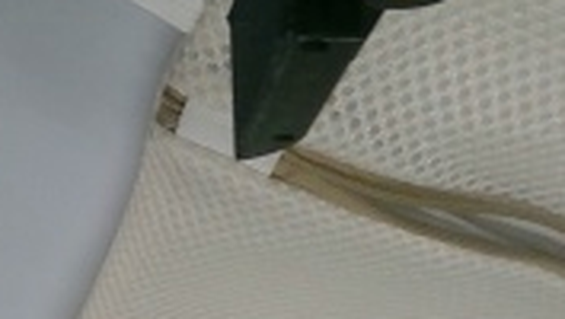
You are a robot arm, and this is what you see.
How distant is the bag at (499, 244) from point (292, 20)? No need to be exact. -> 0.13 m.
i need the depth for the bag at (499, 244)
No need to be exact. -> 0.19 m.
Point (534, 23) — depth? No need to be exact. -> 0.15 m.
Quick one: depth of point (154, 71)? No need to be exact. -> 0.16 m.
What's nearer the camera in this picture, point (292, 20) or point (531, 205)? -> Point (292, 20).
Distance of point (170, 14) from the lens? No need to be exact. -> 0.15 m.
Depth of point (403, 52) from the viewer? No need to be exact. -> 0.15 m.
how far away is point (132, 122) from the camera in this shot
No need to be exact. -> 0.18 m.
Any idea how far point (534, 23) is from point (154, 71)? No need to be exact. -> 0.08 m.
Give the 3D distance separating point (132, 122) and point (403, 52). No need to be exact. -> 0.07 m.
